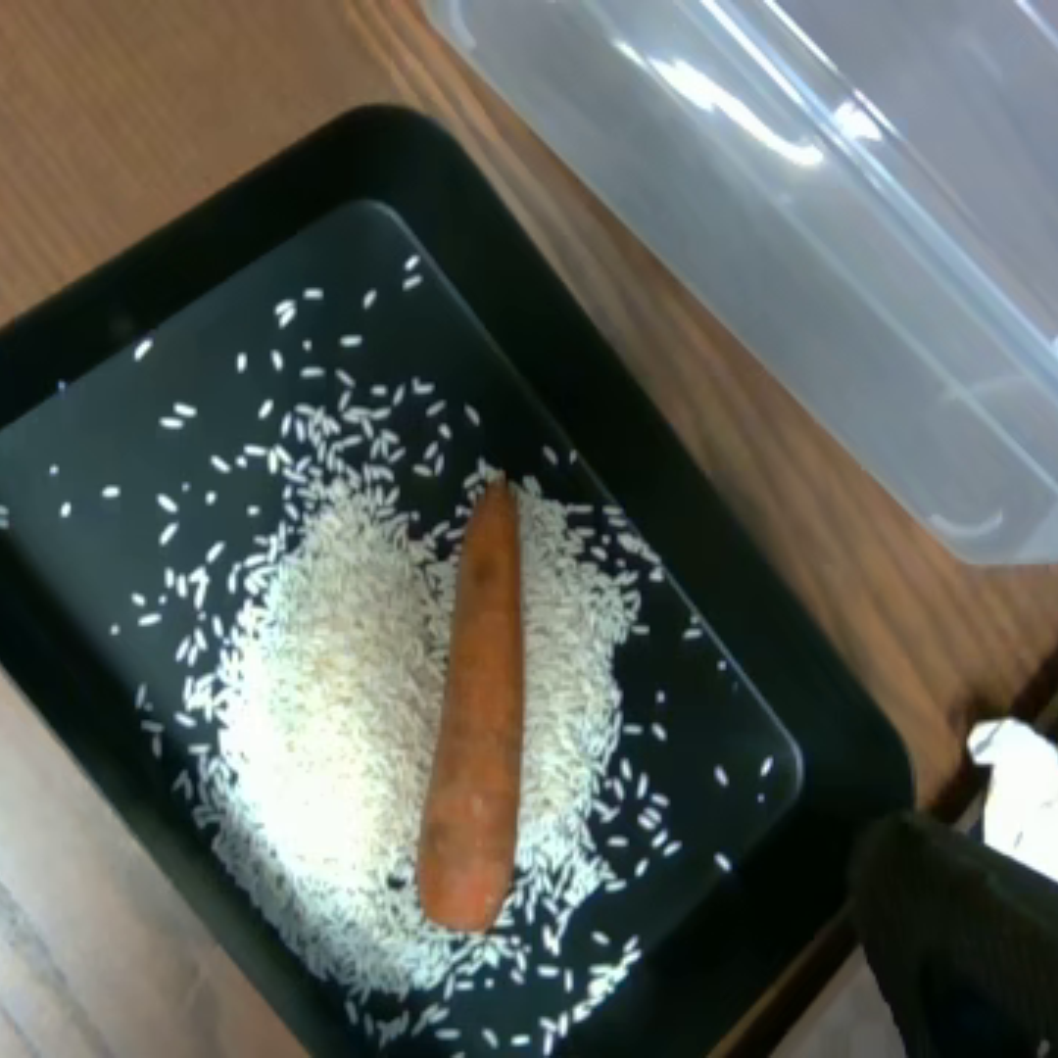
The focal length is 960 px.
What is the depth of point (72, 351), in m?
0.270
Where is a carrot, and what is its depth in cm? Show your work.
Pixel: (471, 706)
Opposite edges: (457, 929), (510, 482)
Size in the image = √((510 − 457)² + (929 − 482)²) = 450 px
Actual size ≈ 13.2 cm
Depth = focal length × actual size ÷ size in the image = 960 × 13.2 ÷ 450 = 28.2 cm
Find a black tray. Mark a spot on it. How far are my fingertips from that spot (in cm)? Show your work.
Where the fingertips would meet: pixel (388, 868), depth ≈ 9.5 cm
Black tray: pixel (13, 501), depth ≈ 27.2 cm
Forward = object depth − fingertip depth = 27.2 − 9.5 = 17.7 cm
Right of the fingertips ≈ -10.9 cm
Down from the fingertips ≈ -4.2 cm
Straight-line distance = √(forward² + right² + down²) = √(17.7² + (-10.9)² + (-4.2)²) = 21.2 cm
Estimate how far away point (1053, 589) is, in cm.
35.7
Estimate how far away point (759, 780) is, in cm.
31.6
